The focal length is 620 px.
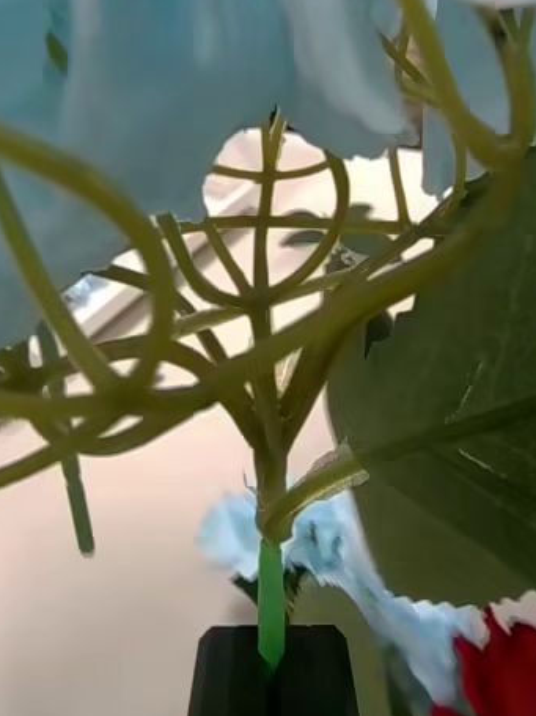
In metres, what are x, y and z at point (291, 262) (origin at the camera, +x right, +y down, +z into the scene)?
(0.024, -0.097, 0.620)

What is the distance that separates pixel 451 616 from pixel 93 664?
0.260 m

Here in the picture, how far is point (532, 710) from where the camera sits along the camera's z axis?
0.242 meters

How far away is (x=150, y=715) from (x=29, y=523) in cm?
23.2

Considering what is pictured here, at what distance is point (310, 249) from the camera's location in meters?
0.631

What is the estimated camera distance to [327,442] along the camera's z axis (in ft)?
1.521

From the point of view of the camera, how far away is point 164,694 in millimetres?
384

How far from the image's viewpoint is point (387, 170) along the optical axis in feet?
2.269

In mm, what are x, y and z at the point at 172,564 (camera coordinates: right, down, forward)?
(-69, 149, 450)

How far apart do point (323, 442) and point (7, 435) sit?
380mm

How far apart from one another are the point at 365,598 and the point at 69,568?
29.0cm

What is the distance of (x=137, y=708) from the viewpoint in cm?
38.6

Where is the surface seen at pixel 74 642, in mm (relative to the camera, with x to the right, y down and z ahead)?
(-137, 202, 441)

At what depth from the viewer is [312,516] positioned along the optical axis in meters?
0.331

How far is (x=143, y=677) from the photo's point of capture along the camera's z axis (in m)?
0.399

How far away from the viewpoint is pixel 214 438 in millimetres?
519
